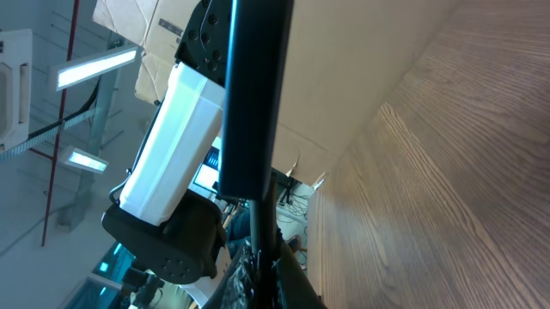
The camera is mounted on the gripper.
**Question:** What's the depth to the spot at pixel (315, 190)? A rough figure will do.
**Answer:** Around 0.97m

**Question:** How far off is the spot at pixel (15, 115) from whoever took this picture? A rough figure will do.
**Answer:** Around 2.39m

**Question:** From where this photo was taken, how far away is the spot at pixel (93, 180)? A rough figure will do.
**Answer:** Around 5.04m

**Question:** Please report the distance between the lens and the spot at pixel (64, 242). A rough figure will do.
**Answer:** Around 4.90m

**Question:** Quick one: depth of the spot at pixel (541, 220)? A rough figure will do.
**Answer:** Around 0.27m

